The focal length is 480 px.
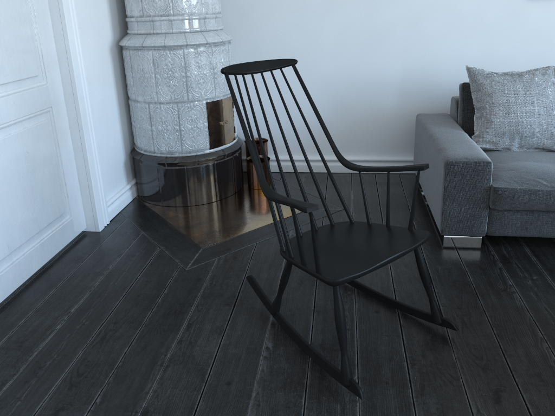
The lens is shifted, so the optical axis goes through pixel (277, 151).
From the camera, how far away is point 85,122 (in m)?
2.62

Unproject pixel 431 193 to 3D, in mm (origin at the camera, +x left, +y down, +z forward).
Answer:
(-861, 235, 2675)

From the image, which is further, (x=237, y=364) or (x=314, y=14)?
(x=314, y=14)

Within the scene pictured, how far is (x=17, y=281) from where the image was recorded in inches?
86.9

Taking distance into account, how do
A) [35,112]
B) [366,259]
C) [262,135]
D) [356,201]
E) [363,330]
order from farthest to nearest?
[262,135] > [356,201] > [35,112] > [363,330] > [366,259]

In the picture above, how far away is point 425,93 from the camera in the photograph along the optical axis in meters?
3.35

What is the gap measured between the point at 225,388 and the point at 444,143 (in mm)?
1651

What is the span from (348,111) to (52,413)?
2557 mm

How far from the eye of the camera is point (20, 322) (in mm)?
2002

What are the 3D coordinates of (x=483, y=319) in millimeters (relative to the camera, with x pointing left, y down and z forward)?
(-822, 673, 1903)

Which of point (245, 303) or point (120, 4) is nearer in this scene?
point (245, 303)

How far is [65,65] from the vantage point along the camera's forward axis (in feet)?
8.24

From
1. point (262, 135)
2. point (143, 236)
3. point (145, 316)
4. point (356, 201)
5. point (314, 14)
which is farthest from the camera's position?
point (262, 135)

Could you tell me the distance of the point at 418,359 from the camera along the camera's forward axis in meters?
1.71

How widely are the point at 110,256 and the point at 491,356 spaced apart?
1.83 meters

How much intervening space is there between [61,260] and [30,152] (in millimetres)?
597

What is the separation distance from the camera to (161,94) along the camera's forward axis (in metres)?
2.90

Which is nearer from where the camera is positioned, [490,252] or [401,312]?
[401,312]

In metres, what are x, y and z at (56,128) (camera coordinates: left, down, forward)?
(1.16, -0.12, 2.50)

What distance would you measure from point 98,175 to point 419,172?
1847mm

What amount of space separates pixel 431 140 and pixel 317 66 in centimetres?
107

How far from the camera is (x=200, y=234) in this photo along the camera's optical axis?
2700mm

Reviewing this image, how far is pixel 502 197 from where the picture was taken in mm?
2290
